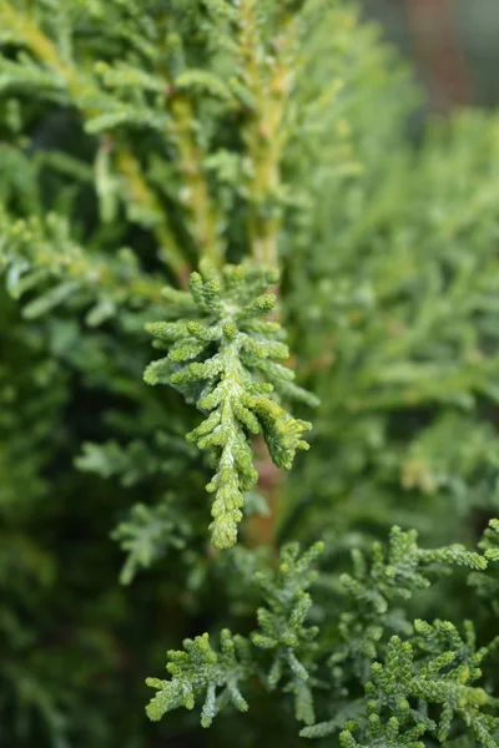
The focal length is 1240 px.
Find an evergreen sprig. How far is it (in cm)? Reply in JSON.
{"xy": [232, 380], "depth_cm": 20.4}
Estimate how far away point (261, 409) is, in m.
0.202
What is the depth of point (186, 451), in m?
0.252
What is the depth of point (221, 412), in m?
0.203
